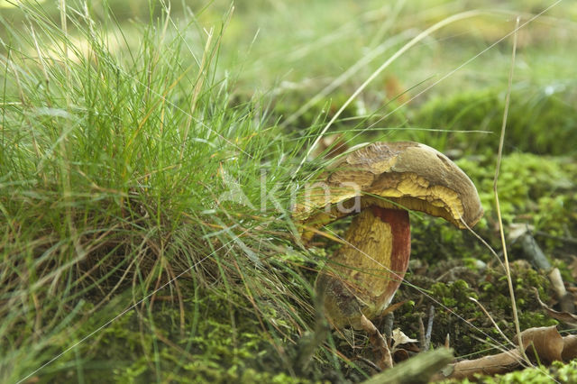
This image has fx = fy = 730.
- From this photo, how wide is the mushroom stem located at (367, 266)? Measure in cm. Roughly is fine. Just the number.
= 3
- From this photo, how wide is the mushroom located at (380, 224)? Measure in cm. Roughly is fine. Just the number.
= 9
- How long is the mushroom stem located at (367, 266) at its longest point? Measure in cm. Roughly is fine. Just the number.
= 6
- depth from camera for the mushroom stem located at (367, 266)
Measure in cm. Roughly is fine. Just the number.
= 34
